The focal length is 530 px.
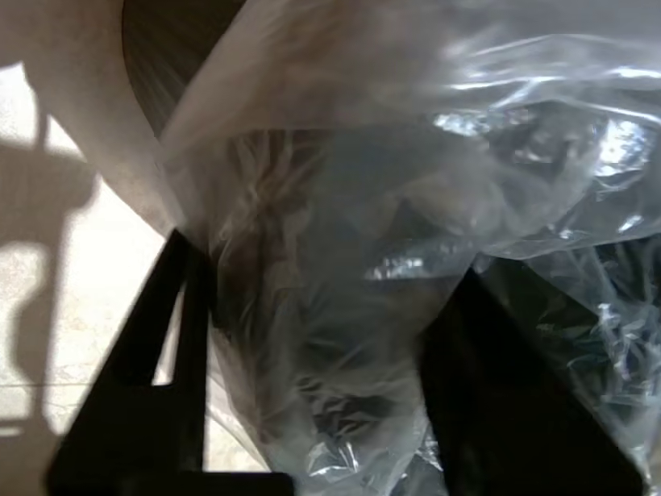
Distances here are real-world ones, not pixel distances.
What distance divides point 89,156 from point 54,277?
0.099 meters

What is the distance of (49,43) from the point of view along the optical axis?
300mm

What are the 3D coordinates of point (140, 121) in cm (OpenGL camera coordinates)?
(-13.4, 8.9, -35.1)

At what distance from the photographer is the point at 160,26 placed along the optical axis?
0.314m

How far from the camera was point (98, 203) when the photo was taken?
362 mm

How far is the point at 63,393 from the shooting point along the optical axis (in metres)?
0.421

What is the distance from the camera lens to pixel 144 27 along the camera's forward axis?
315mm

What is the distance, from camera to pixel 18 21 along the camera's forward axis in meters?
0.286

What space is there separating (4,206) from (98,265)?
8.2 centimetres

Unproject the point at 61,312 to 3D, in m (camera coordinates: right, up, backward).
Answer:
(-0.213, -0.051, -0.386)

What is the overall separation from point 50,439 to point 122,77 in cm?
32.7

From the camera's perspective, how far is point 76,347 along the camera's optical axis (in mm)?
407

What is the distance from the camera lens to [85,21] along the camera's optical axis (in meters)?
0.305

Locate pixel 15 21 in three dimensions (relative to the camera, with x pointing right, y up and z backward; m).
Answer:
(-0.186, 0.134, -0.285)

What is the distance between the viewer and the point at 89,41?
311 millimetres
